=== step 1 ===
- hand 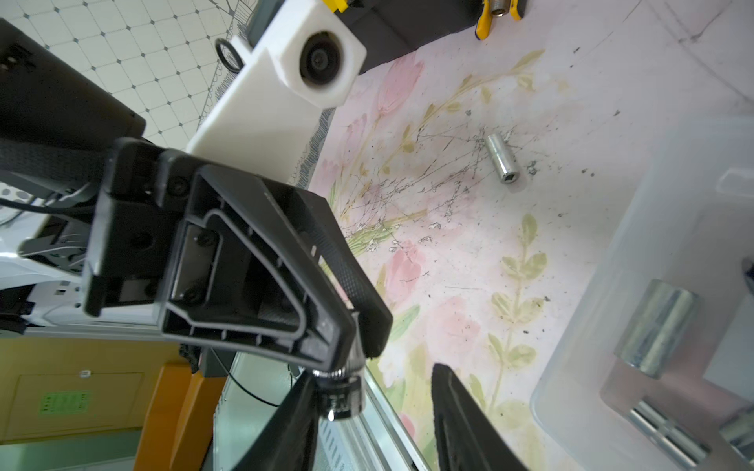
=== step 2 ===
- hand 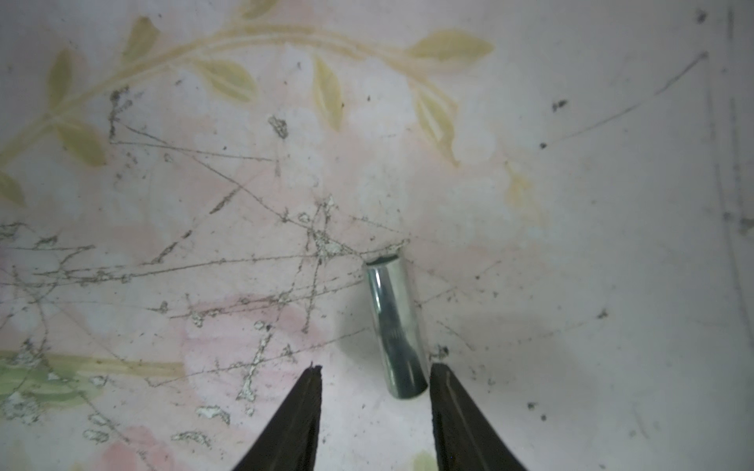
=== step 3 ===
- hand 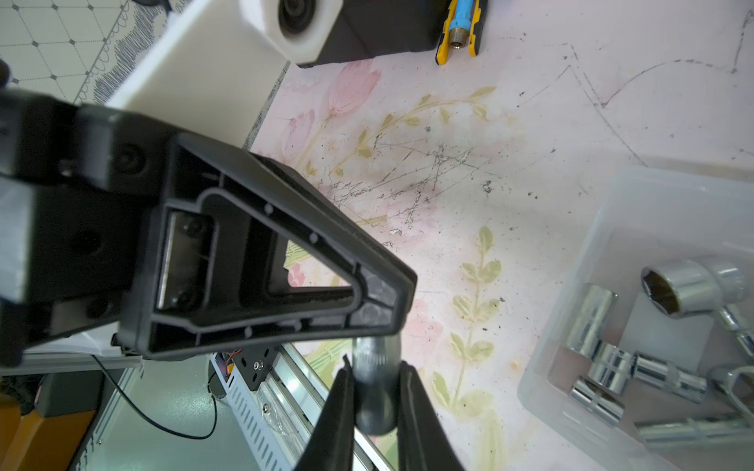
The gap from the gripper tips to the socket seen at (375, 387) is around 0.5 inches.
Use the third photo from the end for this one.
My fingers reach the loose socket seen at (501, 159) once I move 4.6 inches to the right, 1.3 inches up and 7.3 inches forward.
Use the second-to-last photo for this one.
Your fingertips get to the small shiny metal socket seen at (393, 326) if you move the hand 0.3 inches to the right, 0.5 inches up and 0.5 inches forward.
